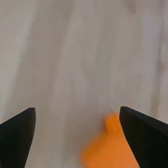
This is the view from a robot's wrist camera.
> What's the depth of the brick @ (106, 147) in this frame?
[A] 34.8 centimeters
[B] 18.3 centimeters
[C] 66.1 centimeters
B
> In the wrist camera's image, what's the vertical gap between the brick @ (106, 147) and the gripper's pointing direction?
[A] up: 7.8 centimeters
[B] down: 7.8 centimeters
B
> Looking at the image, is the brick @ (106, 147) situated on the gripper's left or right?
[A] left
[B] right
B
